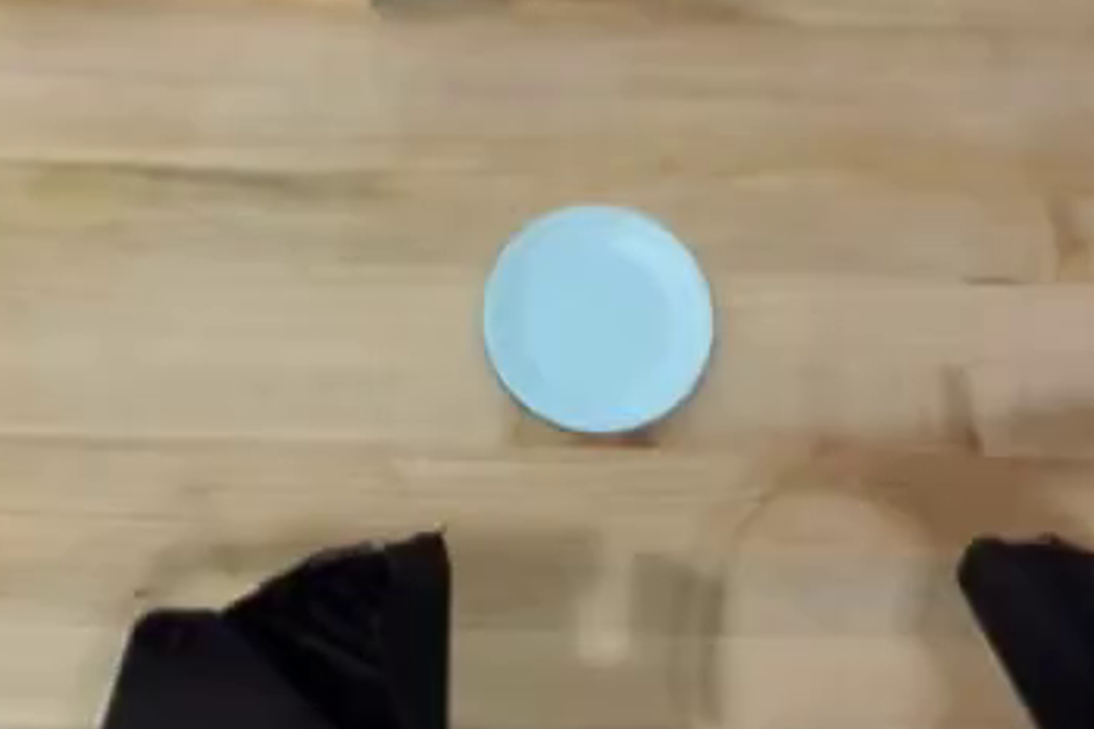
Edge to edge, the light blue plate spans 11.2 centimetres.
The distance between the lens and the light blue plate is 56.7 centimetres.
